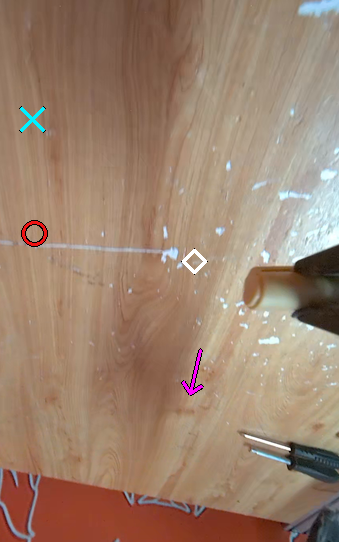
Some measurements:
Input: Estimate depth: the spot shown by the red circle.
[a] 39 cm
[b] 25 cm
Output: [b]
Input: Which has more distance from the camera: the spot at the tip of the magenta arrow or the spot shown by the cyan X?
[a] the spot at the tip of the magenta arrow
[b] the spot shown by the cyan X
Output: [a]
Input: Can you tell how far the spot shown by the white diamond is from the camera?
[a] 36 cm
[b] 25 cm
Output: [b]
